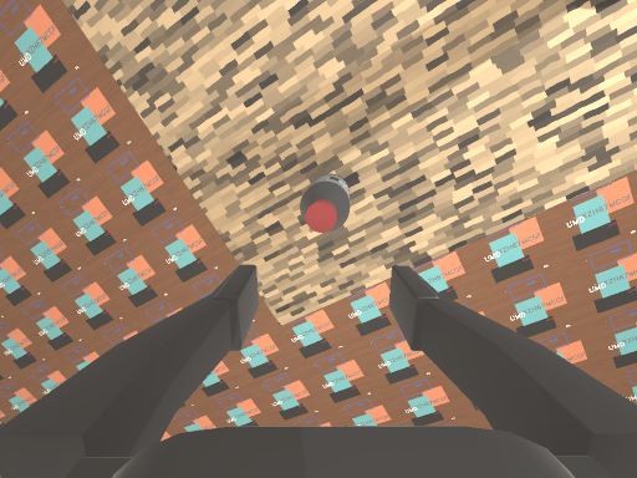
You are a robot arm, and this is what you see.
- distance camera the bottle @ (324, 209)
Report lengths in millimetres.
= 266
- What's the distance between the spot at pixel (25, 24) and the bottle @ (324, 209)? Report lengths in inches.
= 68.4
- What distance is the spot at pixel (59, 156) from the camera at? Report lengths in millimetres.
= 1332
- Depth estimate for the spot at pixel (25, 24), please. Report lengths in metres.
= 1.167
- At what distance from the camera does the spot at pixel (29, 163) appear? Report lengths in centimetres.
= 136.0
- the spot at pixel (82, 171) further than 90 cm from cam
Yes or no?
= Yes.
